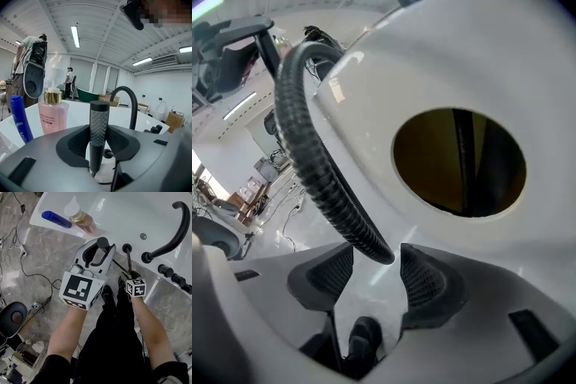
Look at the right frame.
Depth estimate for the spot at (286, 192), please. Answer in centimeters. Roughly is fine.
156
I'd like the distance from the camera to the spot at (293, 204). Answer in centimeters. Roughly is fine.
115
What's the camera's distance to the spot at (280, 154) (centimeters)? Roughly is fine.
325
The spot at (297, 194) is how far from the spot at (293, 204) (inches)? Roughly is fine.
7
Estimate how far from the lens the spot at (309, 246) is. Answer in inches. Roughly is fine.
26
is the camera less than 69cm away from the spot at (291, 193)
no
